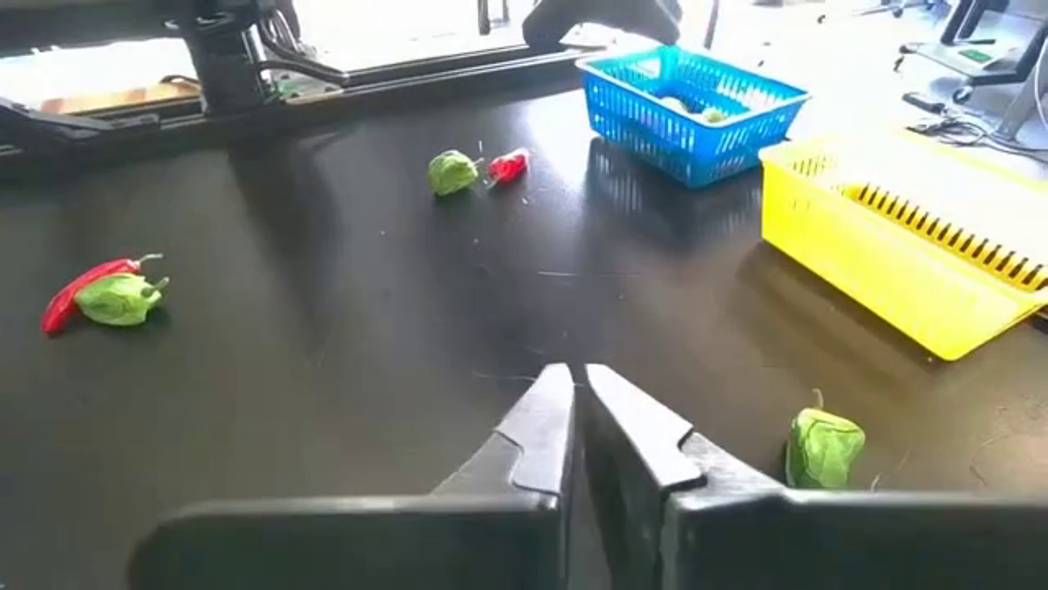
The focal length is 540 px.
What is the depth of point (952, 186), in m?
0.315
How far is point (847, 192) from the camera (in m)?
0.366
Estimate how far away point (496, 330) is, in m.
0.288
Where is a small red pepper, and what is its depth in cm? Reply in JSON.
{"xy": [508, 166], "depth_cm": 40.1}
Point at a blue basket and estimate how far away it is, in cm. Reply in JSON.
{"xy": [704, 149], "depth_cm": 36.7}
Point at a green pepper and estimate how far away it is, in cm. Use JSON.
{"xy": [118, 300], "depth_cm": 28.1}
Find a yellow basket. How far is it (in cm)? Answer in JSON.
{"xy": [901, 251], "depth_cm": 26.1}
